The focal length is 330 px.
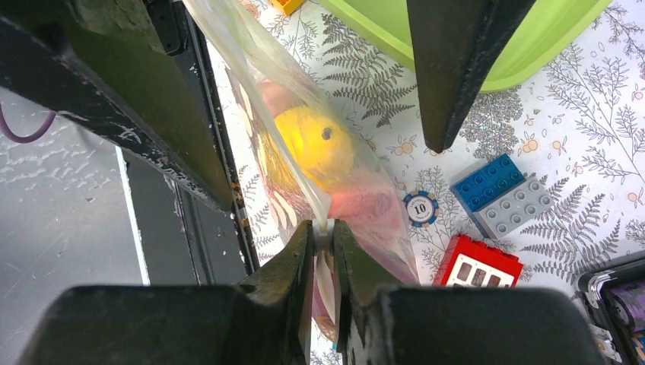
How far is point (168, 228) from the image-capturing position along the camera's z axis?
391mm

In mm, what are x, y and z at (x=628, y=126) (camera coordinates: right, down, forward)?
(316, -62, 340)

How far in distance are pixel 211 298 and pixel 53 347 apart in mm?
15

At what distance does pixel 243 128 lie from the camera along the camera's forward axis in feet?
1.290

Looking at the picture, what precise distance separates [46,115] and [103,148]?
9.9 centimetres

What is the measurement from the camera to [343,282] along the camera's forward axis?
79mm

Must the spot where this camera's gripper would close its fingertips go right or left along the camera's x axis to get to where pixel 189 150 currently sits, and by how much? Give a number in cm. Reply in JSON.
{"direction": "left", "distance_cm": 4.1}

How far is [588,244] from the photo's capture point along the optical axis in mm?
334

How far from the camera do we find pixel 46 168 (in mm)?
422

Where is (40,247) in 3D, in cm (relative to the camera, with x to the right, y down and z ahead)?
(-36.0, 7.7, 41.1)

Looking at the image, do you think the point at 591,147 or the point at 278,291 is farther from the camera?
the point at 591,147

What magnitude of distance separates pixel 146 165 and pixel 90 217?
0.321ft

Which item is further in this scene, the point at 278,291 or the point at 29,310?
the point at 29,310

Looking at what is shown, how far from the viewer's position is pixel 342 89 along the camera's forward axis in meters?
0.383

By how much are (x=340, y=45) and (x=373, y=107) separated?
87 mm

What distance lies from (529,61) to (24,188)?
1.982ft

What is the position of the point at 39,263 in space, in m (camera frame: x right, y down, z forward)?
(-0.360, 0.097, 0.409)

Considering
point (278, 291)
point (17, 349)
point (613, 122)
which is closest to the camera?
point (278, 291)

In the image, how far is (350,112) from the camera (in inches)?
14.90

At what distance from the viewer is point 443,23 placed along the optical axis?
91 mm

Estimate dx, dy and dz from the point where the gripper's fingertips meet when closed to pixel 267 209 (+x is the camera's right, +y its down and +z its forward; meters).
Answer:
(-0.067, 0.009, 0.232)

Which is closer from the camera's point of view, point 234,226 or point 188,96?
point 188,96

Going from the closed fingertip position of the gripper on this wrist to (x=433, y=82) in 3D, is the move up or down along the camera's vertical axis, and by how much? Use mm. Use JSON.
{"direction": "up", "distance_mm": 52}

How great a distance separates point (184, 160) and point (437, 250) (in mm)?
313

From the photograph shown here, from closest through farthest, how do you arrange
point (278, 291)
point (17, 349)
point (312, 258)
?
point (278, 291), point (312, 258), point (17, 349)

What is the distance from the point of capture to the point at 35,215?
417 mm

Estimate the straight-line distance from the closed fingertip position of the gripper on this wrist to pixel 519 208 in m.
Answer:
0.244
